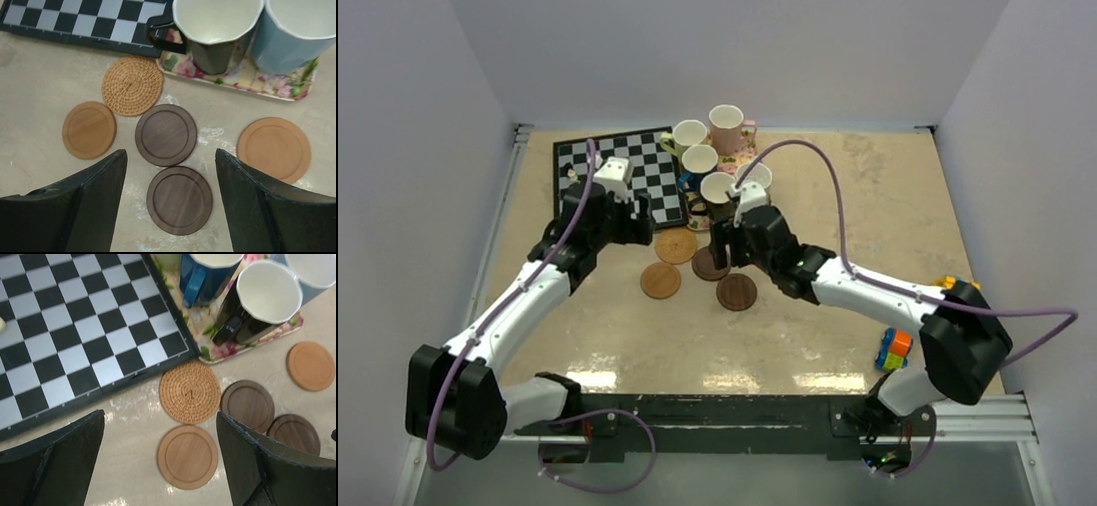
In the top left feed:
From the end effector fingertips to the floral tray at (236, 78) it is 19 cm.
